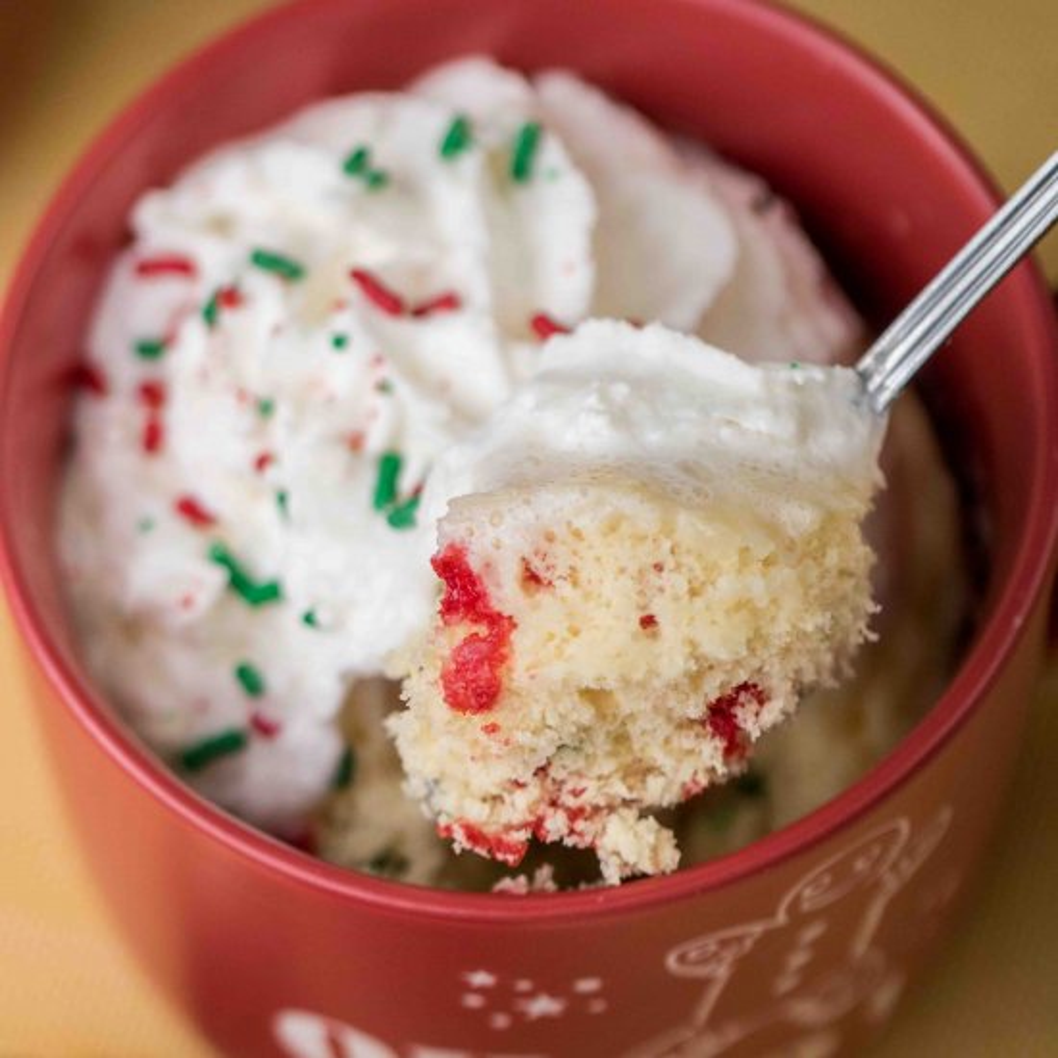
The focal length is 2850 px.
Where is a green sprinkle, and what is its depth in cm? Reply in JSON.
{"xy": [245, 579], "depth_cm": 25.9}
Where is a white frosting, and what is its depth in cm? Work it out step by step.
Position in the image: (360, 389)
Endpoints: (95, 666), (626, 112)
Apparent span = √((626 − 95)² + (666 − 112)²) = 767 px
True span ≈ 7.2 cm
Depth = focal length × true span / apparent span = 2850 × 7.2 / 767 = 26.8 cm
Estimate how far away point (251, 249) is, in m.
0.27
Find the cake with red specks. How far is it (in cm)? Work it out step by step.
Position in the image: (633, 591)
Endpoints: (468, 845), (780, 368)
Apparent span = √((780 − 468)² + (845 − 368)²) = 570 px
True span ≈ 4.4 cm
Depth = focal length × true span / apparent span = 2850 × 4.4 / 570 = 22.0 cm
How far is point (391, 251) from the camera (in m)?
0.27
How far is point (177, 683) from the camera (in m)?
0.26
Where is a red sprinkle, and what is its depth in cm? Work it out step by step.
Position in the image: (478, 647)
Endpoints: (456, 545), (481, 710)
Apparent span = √((481 − 456)² + (710 − 545)²) = 167 px
True span ≈ 1.3 cm
Depth = focal length × true span / apparent span = 2850 × 1.3 / 167 = 22.2 cm
